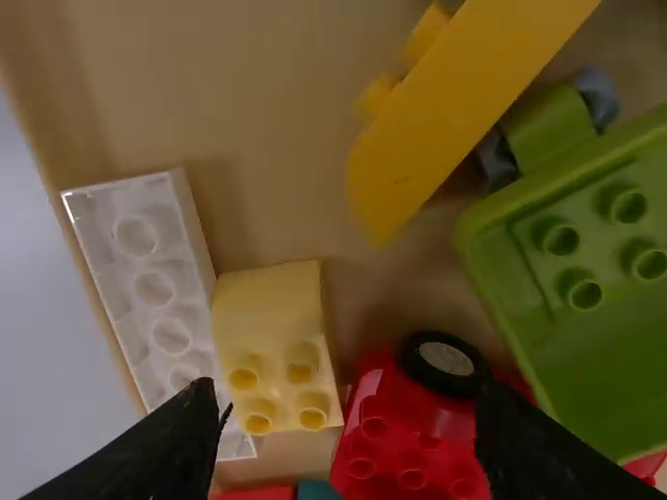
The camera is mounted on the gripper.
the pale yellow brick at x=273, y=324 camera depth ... 11 cm
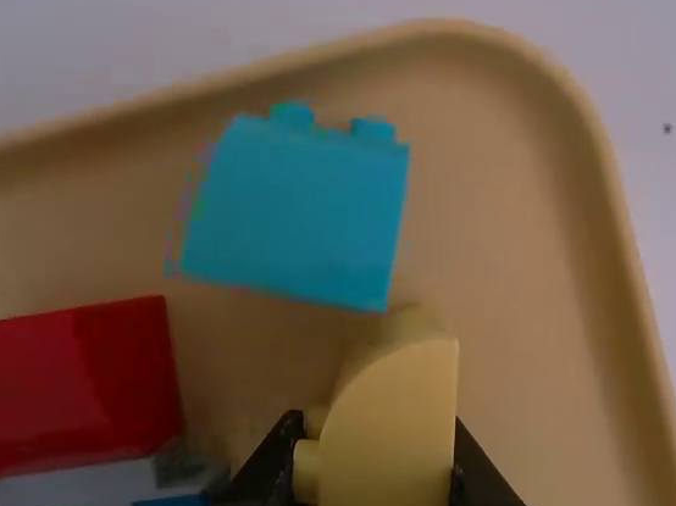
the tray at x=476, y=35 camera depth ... 10 cm
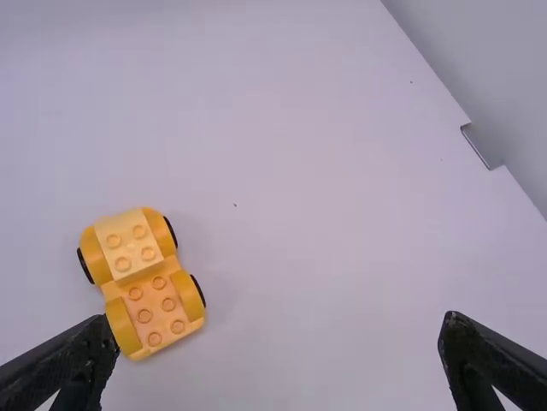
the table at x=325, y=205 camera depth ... 31 cm
